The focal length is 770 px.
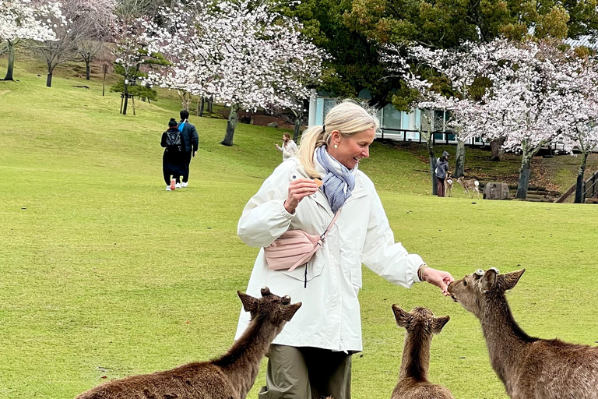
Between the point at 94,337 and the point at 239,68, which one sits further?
the point at 239,68

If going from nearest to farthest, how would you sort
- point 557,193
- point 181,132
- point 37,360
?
point 37,360 < point 181,132 < point 557,193

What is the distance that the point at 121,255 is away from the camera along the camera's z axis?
43.7ft

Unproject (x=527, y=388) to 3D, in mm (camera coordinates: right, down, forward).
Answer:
(1558, 1287, 5238)

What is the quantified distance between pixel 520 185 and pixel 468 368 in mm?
29332

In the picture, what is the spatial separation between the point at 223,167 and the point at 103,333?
26455 mm

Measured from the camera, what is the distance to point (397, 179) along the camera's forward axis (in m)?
39.7

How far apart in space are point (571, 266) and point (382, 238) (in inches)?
387

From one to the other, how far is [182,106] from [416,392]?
52756 mm

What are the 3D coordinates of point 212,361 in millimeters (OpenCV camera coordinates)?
(-523, 982, 4672)

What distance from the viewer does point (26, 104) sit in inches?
1790

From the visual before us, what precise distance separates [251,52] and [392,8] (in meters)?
8.91

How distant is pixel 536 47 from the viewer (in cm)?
3744

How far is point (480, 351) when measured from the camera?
890 centimetres

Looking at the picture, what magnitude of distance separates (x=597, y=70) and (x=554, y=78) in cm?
333

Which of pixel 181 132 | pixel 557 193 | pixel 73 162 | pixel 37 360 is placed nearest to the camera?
pixel 37 360

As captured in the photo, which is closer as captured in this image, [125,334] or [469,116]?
[125,334]

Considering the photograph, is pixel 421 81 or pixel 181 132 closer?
pixel 181 132

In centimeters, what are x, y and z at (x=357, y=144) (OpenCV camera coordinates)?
(36, -34, 474)

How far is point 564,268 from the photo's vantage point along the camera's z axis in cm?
1376

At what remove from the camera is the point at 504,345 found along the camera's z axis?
18.0 ft

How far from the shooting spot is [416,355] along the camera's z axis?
500 centimetres

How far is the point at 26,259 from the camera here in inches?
501
